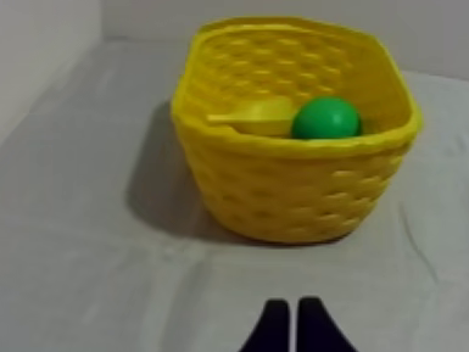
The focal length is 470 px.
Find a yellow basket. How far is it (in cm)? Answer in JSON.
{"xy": [288, 195], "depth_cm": 33.1}
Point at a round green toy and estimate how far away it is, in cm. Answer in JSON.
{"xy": [327, 117], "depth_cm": 43.3}
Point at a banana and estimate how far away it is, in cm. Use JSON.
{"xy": [255, 113], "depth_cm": 51.1}
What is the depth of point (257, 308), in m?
0.33
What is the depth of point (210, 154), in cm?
32.0
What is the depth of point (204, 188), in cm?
36.1
